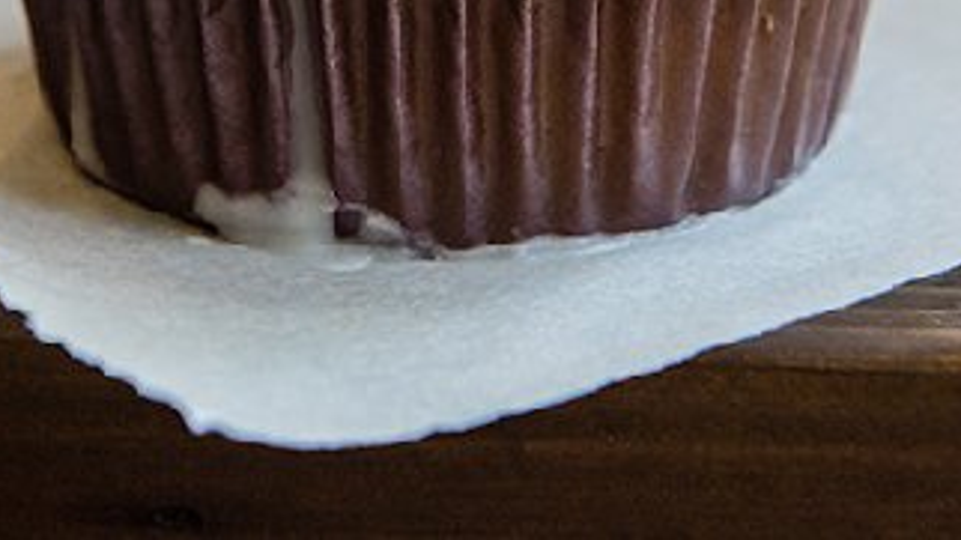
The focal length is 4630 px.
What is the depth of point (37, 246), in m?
0.34
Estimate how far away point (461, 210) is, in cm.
33.8
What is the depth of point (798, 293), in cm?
32.6
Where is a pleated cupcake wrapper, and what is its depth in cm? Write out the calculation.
Pixel: (449, 16)
Edge pixels: (28, 7), (861, 25)
Span in pixels = √((861 - 28)² + (25 - 7)²) = 833 px
True span ≈ 6.1 cm
Depth = focal length × true span / span in pixels = 4630 × 6.1 / 833 = 33.9 cm
